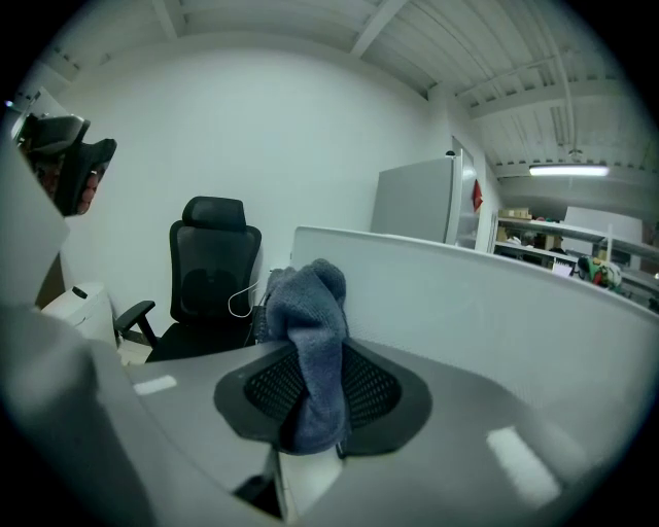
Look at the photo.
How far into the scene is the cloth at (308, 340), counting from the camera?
It's about 0.080 m away.

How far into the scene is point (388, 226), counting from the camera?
It's about 0.895 m away.

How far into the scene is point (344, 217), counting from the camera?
It's about 1.058 m away.

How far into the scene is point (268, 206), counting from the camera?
It's about 0.887 m away.

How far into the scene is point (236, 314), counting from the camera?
It's about 0.803 m away.

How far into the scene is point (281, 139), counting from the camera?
It's about 0.811 m away.

